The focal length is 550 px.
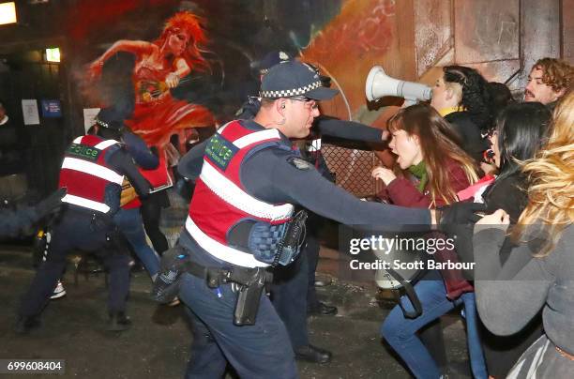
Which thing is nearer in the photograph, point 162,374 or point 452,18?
point 162,374

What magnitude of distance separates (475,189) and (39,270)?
378cm

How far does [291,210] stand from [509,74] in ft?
11.3

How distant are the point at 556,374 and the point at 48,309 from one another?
17.1 ft

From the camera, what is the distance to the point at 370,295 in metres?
5.58

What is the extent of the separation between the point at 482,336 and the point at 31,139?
23.5 ft

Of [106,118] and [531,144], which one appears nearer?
[531,144]

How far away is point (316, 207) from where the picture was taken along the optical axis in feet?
7.48

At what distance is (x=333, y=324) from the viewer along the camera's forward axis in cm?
496

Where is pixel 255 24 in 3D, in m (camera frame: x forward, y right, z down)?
(6.26, -0.36, -1.89)

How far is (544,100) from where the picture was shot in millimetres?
4027

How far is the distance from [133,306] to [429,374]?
137 inches

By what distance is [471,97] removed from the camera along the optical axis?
3951mm

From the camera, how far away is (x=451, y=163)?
307cm

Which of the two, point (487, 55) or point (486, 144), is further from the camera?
point (487, 55)

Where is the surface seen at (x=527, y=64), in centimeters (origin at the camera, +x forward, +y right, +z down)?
(508, 224, -117)

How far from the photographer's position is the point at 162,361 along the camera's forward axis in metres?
4.46

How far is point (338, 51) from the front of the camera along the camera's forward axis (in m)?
5.82

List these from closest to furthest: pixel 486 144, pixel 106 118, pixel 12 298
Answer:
pixel 486 144 < pixel 106 118 < pixel 12 298

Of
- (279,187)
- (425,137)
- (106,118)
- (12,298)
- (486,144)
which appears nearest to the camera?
(279,187)

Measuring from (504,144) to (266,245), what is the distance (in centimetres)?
118

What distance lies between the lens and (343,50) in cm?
579

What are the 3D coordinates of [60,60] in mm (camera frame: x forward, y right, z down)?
(7629, -3168, -1804)
